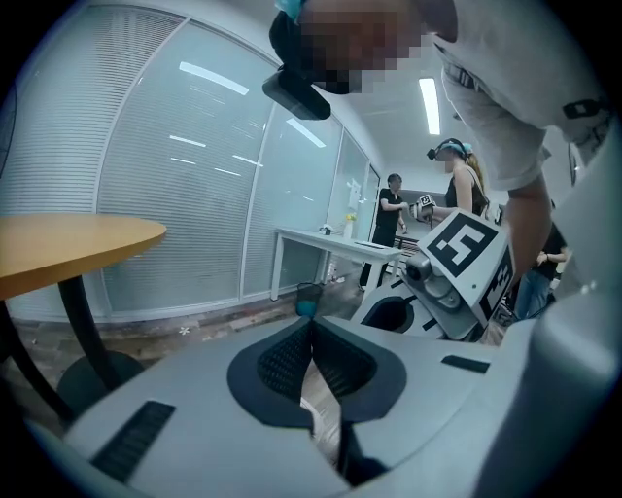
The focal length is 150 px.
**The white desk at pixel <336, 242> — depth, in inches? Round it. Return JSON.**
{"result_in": 36}

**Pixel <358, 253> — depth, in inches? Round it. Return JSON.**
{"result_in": 33}

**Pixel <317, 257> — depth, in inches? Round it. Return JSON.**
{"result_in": 75}

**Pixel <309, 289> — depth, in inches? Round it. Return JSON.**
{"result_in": 51}

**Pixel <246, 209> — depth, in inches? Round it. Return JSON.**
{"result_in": 43}

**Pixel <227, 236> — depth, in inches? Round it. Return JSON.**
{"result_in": 41}

